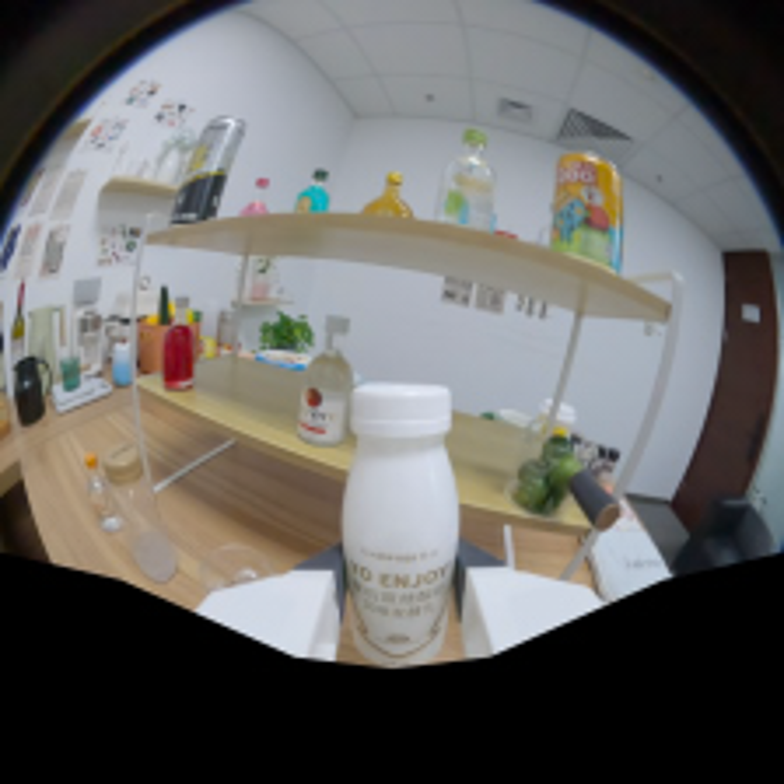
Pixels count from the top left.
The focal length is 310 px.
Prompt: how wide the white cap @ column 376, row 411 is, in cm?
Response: 1.5 cm wide.

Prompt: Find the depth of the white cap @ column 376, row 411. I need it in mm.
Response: I'd say 96 mm.

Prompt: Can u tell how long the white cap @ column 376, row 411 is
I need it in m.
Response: I'd guess 0.033 m.

